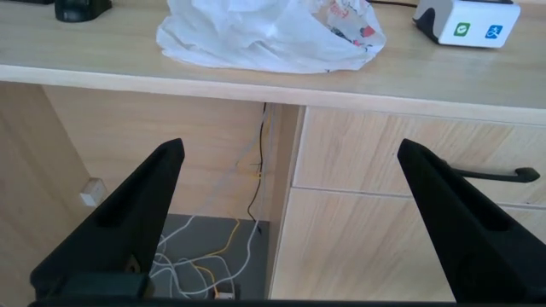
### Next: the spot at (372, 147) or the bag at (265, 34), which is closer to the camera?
The bag at (265, 34).

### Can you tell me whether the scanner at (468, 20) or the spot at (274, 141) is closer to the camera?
The scanner at (468, 20).

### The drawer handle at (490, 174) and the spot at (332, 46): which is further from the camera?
The drawer handle at (490, 174).

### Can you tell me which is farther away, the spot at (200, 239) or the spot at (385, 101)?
The spot at (200, 239).

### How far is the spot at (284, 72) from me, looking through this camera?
305 mm.

